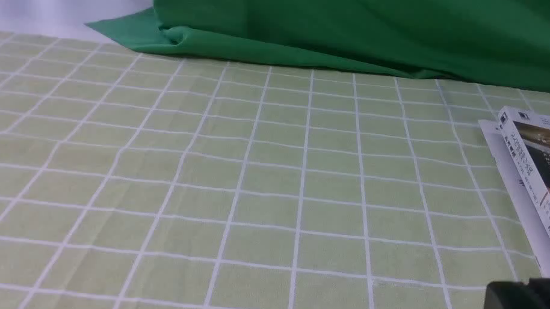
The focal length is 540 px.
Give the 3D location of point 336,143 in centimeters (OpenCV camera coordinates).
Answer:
(5.8, -1.0, 51.1)

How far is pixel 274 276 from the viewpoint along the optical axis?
0.352 m

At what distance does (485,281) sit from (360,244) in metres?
0.089

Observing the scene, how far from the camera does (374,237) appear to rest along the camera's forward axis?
1.276ft

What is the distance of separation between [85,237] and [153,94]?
23.3 centimetres

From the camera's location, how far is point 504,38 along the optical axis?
2.008ft

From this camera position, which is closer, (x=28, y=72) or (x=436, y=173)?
(x=436, y=173)

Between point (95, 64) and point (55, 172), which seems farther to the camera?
point (95, 64)

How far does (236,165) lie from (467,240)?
0.199m

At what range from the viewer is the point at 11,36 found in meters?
0.702

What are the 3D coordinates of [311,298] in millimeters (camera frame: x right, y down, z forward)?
(23, 90, 335)

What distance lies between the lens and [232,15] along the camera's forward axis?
663 millimetres

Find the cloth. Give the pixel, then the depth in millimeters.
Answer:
(174, 201), 419 millimeters

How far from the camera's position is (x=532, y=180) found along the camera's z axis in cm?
41.8

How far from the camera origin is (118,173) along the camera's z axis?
0.449 m

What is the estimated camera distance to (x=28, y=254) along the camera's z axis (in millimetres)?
362

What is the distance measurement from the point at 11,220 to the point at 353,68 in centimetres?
41.7

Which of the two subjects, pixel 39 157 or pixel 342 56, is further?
pixel 342 56
